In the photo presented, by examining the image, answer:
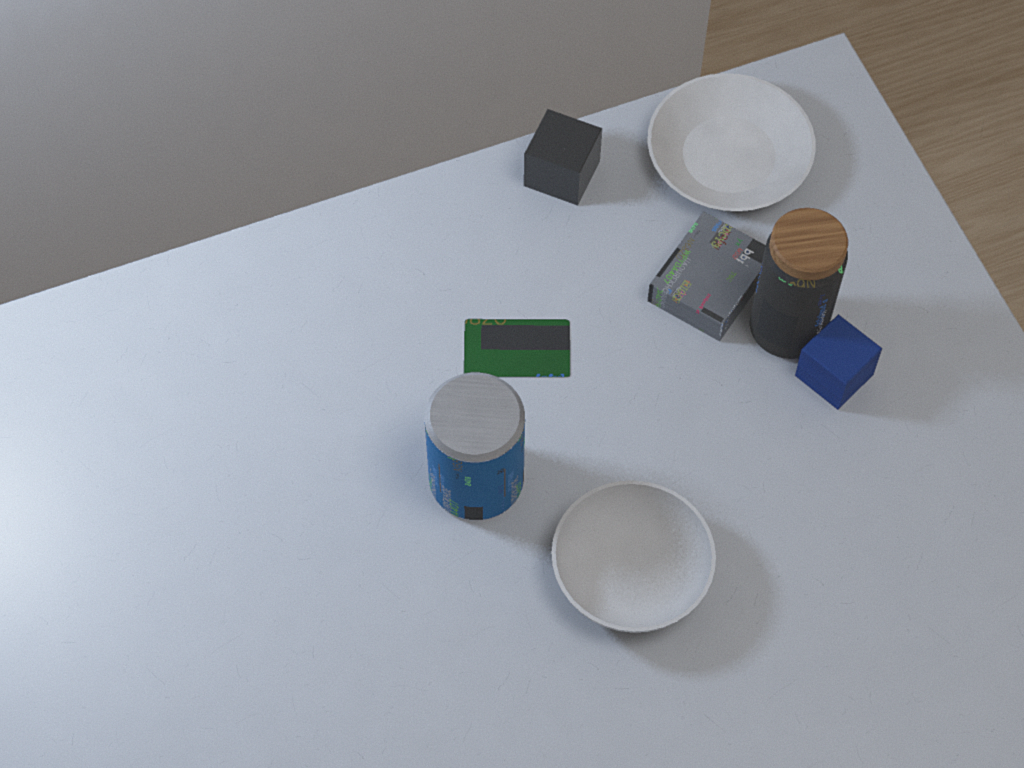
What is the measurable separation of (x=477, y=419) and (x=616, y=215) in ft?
0.97

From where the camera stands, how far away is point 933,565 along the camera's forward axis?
1.52 metres

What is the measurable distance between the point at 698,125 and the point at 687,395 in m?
0.26

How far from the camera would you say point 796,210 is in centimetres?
151.8

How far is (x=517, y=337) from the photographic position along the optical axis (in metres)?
1.62

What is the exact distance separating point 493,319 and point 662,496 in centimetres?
21.6

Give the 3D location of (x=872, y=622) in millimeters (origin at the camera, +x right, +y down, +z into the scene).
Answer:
(271, 179, 1503)

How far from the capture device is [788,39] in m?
2.77

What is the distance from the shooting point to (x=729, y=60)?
2.75m

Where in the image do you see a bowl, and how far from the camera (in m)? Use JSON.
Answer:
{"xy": [633, 556], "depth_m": 1.523}

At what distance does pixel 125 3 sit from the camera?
1769 mm

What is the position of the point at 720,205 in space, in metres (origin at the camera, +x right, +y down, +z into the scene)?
(0.173, -0.148, 1.656)

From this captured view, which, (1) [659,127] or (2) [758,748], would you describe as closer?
(2) [758,748]

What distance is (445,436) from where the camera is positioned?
1453 mm

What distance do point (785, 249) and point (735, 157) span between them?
0.723 feet

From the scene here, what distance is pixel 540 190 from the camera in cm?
168.4

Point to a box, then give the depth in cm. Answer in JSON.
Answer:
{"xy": [709, 276], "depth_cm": 161.5}

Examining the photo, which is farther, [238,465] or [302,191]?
[302,191]
